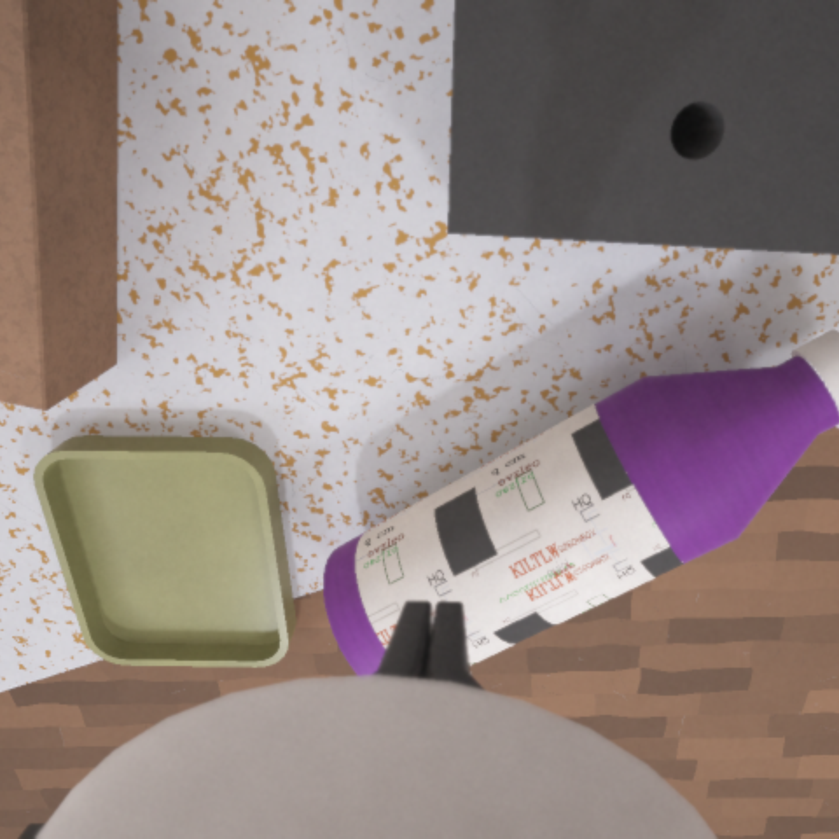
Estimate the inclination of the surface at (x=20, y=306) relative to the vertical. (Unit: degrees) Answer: about 90 deg
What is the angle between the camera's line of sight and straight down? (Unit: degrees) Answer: about 25 deg
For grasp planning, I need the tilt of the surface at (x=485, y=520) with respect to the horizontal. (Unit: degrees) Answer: about 55 deg
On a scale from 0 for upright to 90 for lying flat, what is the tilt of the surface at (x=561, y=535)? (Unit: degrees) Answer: about 65 deg
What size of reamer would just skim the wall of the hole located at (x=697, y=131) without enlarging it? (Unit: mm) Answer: about 13 mm
